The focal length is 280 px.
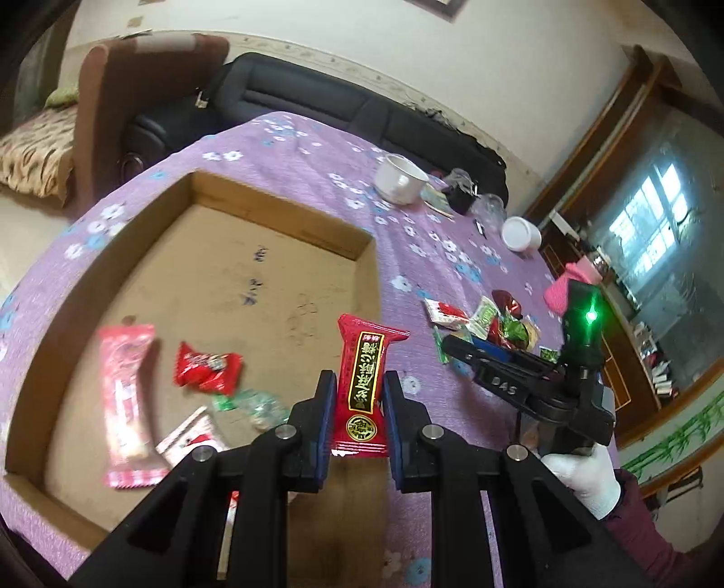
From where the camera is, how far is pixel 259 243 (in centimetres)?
24.3

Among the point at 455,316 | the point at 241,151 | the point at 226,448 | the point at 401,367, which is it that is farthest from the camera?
the point at 241,151

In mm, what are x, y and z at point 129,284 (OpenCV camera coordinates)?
(-170, -16, 155)

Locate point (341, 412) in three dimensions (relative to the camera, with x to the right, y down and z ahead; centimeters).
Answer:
(-0.7, 4.2, 10.4)

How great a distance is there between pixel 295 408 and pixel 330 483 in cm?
8.9

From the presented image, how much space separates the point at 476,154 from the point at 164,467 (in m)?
1.740

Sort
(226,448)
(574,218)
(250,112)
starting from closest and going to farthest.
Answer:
(226,448)
(250,112)
(574,218)

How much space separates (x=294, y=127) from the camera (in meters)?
0.493

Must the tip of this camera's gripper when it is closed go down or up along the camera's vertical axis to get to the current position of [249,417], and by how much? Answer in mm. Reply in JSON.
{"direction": "down", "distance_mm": 31}

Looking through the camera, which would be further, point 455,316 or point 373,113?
point 373,113

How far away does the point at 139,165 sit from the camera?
80.5cm

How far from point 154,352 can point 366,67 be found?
1.736 metres

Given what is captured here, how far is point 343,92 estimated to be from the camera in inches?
44.53

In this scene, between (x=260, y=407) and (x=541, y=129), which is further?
(x=541, y=129)

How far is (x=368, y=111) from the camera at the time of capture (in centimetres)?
117.8

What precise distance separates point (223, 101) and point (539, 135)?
1.942m

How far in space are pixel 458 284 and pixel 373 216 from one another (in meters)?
0.146

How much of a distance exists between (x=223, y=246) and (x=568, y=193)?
6.053ft

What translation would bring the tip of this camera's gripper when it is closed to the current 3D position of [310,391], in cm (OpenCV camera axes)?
(-3.2, 2.2, 4.8)

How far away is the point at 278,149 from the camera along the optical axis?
15.43 inches

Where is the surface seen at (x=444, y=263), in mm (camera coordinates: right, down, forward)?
(120, -60, 374)

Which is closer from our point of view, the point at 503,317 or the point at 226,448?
the point at 226,448

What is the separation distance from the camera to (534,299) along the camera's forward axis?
1.591 feet

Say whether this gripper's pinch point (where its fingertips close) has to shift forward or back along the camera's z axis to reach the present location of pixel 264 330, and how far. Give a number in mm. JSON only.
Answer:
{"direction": "forward", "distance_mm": 60}

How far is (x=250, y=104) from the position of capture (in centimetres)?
108.4

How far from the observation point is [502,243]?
1.959ft

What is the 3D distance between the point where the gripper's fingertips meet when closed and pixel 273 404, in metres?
0.052
